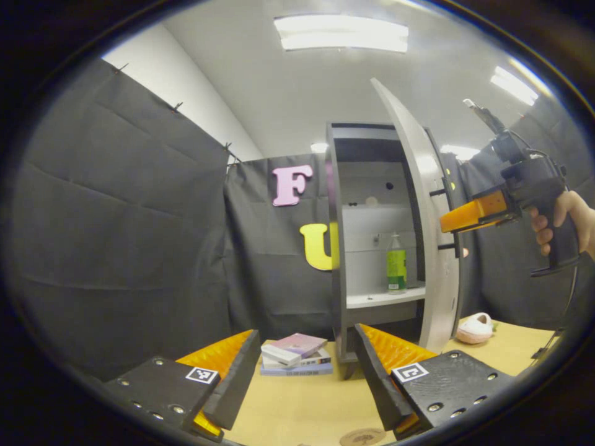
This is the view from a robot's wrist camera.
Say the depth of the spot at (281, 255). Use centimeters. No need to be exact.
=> 117 cm.
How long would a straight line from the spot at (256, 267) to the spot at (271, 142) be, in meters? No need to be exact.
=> 2.76 m.
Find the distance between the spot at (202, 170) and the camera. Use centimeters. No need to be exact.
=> 114 cm.
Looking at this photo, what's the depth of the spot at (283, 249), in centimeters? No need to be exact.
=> 118 cm.
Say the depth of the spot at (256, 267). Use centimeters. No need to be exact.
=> 114 cm.
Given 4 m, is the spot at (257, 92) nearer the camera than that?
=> Yes.
